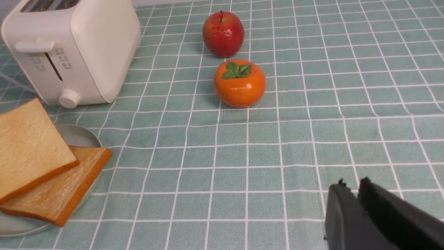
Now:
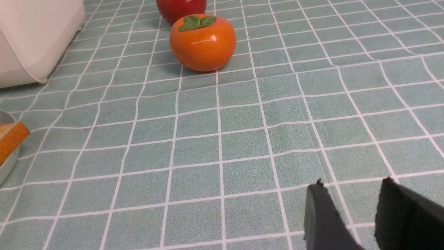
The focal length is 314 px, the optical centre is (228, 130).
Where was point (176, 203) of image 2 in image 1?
[215, 221]
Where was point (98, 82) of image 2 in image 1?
[155, 106]
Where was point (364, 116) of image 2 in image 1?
[356, 167]
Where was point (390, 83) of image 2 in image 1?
[382, 138]
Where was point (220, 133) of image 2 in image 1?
[248, 167]
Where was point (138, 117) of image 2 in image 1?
[187, 144]
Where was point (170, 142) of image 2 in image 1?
[211, 170]
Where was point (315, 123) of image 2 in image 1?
[319, 167]
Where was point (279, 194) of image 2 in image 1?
[286, 223]
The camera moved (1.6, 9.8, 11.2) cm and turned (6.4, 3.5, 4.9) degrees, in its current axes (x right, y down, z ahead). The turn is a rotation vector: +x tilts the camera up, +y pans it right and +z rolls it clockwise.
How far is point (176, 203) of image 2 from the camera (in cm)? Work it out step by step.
Same point in image 1: (215, 221)
Lens distortion: small
With the camera's turn undone = (215, 221) rotated by (-6.4, -3.5, -4.9) degrees = (205, 263)
Parallax in y = 263 - 203 = 60 px
Pixels from centre = 263 - 130 = 133 px
Depth = (focal length * move down - pixels from centre * move ahead) / parallax = (314 * 9.8 - 133 * 11.2) / 60 = (3077.2 - 1489.6) / 60 = 1587.6 / 60 = 26.5 cm
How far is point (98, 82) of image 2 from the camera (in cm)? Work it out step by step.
Same point in image 1: (155, 106)
Lens distortion: small
With the camera's turn undone = (155, 106) rotated by (-6.4, -3.5, -4.9) degrees = (134, 148)
Parallax in y = 148 - 82 = 66 px
Pixels from centre = 148 - 130 = 18 px
Depth = (focal length * move down - pixels from centre * move ahead) / parallax = (314 * 9.8 - 18 * 11.2) / 66 = (3077.2 - 201.6) / 66 = 2875.6 / 66 = 43.6 cm
